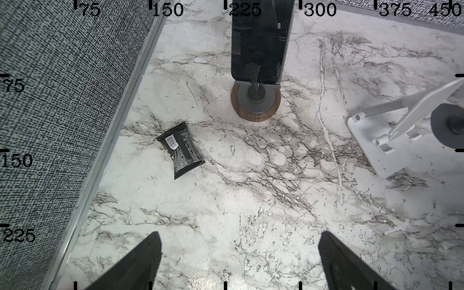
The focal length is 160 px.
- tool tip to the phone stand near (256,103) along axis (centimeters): 24
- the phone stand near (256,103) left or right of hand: right
